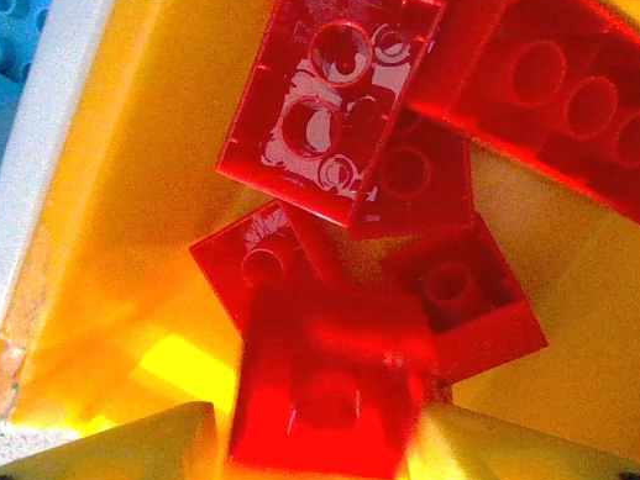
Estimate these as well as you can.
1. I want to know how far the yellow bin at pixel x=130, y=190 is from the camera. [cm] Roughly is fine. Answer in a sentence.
The yellow bin at pixel x=130, y=190 has a depth from the camera of 9 cm.
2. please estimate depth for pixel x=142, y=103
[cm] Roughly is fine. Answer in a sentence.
From where the picture was taken, pixel x=142, y=103 is about 8 cm away.
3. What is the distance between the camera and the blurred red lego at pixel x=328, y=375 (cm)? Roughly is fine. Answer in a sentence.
Relative to the camera, the blurred red lego at pixel x=328, y=375 sits at a depth of 8 cm.
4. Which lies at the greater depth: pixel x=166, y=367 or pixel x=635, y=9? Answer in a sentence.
From the camera's viewpoint, the farther of pixel x=166, y=367 and pixel x=635, y=9 is pixel x=166, y=367.
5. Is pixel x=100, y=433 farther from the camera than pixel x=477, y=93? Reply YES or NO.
NO
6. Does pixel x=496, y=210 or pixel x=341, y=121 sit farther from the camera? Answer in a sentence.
Between pixel x=496, y=210 and pixel x=341, y=121, the object deeper in the scene is pixel x=496, y=210.
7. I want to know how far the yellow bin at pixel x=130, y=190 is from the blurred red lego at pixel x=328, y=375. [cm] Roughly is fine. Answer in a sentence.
In the real scene, the yellow bin at pixel x=130, y=190 and the blurred red lego at pixel x=328, y=375 are separated by 5 cm, point to point.
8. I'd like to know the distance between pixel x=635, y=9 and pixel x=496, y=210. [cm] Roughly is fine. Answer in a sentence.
Taking depth into account, pixel x=635, y=9 and pixel x=496, y=210 are 6 cm apart.
